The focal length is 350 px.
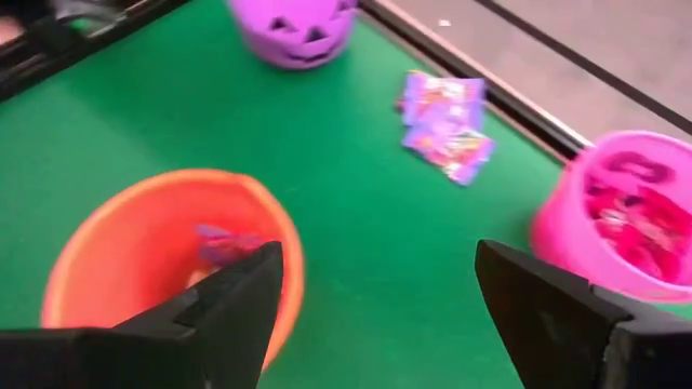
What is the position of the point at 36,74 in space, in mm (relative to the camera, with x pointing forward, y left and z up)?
(470, 425, 164)

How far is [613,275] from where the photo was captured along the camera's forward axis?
0.283 metres

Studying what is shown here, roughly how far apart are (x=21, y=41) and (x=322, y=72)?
0.399 m

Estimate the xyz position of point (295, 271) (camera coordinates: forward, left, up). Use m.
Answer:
(0.243, 0.039, -0.052)

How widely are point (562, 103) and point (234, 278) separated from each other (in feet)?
5.968

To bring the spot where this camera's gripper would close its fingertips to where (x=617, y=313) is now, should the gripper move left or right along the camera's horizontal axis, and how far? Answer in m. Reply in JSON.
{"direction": "right", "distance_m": 0.037}

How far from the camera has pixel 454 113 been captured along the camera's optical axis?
44.8 centimetres

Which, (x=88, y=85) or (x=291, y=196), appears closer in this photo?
(x=291, y=196)

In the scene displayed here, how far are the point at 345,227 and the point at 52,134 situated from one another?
393mm

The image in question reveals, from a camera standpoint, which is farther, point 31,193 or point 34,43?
point 34,43

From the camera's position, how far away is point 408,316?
360 millimetres

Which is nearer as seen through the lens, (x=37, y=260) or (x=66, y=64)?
(x=37, y=260)

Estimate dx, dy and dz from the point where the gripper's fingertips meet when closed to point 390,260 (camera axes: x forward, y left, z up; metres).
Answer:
(0.275, -0.032, -0.052)

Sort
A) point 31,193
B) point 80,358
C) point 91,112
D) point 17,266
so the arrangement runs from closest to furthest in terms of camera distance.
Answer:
point 80,358
point 17,266
point 31,193
point 91,112

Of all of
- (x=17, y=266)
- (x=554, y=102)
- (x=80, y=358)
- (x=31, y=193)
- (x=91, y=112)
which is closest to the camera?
(x=80, y=358)

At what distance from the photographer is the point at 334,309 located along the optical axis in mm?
362

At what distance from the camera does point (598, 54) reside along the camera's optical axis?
1685mm

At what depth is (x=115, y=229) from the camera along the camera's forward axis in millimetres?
268

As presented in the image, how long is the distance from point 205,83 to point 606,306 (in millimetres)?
515

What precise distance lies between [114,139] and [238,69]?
0.184 metres

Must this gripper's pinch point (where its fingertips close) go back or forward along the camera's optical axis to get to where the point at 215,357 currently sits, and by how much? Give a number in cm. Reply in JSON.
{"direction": "back", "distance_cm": 4.5}

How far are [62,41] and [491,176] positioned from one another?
1.928 ft

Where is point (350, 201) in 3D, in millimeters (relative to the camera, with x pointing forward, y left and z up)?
(412, 1, -7)

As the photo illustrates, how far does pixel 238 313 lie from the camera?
0.074m

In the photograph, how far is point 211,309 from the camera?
64 mm

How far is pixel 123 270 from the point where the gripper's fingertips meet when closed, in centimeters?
26.8

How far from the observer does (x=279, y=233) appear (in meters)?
0.259
